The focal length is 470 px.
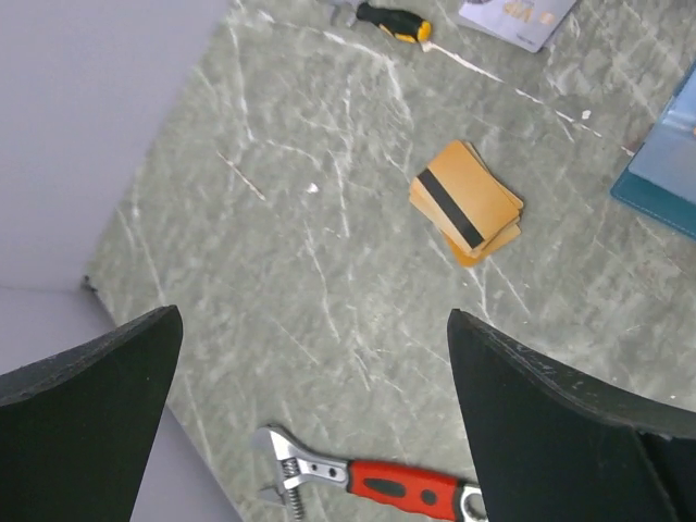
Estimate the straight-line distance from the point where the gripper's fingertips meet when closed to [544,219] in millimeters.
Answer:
295

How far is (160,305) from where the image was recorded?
60.0cm

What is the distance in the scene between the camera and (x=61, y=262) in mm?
657

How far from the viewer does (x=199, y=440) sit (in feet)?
1.787

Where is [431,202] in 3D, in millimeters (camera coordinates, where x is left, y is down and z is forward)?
(-74, -52, 422)

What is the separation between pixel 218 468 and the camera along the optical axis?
0.527m

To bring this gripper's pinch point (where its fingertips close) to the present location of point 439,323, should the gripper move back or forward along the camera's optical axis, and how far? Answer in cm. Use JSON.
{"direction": "forward", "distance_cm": 27.0}

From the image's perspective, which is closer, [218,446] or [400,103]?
[400,103]

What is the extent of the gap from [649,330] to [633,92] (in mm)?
179

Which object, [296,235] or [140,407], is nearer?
[140,407]

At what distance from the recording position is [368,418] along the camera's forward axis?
0.443 meters

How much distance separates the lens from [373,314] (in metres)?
0.450

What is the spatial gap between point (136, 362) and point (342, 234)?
36.8cm

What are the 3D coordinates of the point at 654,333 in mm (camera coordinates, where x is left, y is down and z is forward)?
(-219, 52, 341)

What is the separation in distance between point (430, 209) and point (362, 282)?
0.317 feet

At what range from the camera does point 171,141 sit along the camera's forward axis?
2.031 ft

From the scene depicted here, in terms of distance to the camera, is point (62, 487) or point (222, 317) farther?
point (222, 317)

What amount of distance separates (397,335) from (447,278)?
0.230 feet

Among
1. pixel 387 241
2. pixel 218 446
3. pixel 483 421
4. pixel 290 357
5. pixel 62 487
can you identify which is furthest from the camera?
pixel 218 446

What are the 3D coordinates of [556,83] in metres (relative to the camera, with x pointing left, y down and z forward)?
(-0.171, -0.146, 0.390)

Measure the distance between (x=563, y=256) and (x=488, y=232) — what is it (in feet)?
0.197

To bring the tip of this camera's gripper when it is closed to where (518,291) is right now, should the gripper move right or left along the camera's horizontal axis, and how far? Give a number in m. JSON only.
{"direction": "right", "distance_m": 0.150}

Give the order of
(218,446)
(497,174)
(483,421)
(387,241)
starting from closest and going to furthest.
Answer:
(483,421)
(497,174)
(387,241)
(218,446)

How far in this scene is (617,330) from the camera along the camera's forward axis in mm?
352

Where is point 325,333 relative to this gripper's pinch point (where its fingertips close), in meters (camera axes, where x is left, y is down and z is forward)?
(0.011, 0.055, 0.325)

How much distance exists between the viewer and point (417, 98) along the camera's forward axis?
17.69 inches

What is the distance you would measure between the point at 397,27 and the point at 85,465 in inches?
17.68
